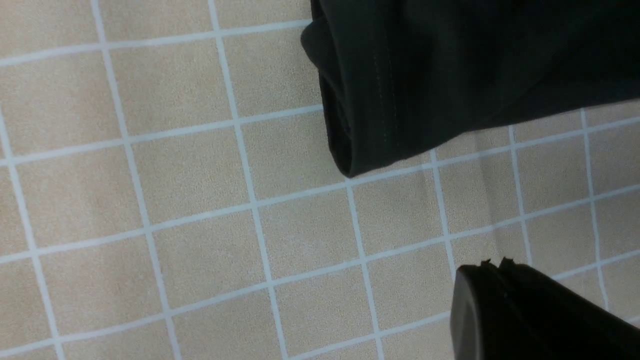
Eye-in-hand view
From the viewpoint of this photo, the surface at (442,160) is 23 cm away.
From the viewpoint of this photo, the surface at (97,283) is 20 cm away.
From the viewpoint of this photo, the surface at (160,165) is 20 cm away.
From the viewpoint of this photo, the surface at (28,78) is 18 cm away.
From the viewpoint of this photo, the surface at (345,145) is 21 cm away.
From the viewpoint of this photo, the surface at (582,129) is 25 cm away.
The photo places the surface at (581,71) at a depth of 23 cm.
